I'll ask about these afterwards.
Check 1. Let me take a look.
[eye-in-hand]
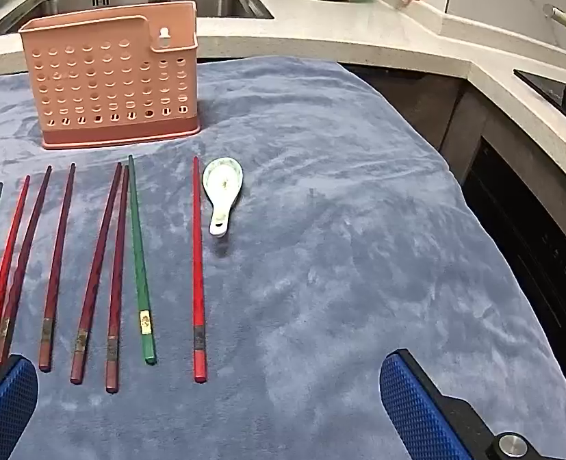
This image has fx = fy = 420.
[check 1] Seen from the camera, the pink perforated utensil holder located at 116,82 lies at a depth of 0.396 metres.
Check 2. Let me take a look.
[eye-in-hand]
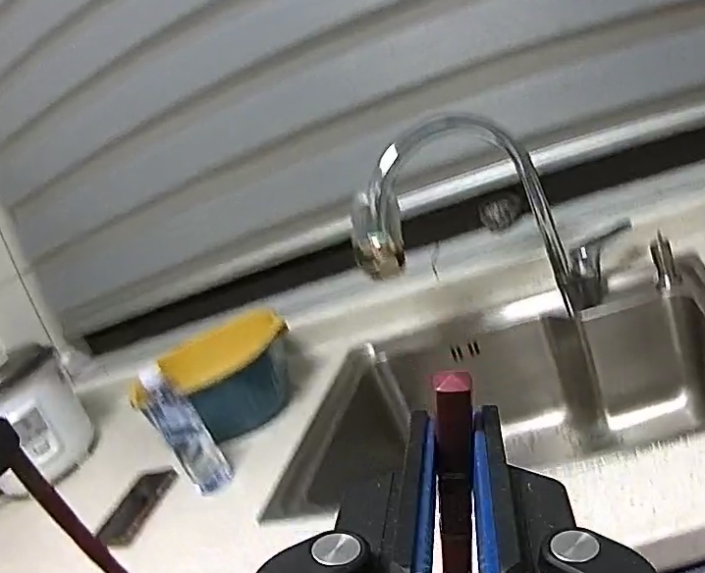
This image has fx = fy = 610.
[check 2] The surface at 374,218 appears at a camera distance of 0.728 metres.
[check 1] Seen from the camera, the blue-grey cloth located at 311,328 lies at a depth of 0.291 metres.
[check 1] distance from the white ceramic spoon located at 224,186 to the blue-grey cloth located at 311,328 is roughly 0.160 metres
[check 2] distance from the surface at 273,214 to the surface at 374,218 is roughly 0.393 metres
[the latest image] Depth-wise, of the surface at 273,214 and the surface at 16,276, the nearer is the surface at 273,214.
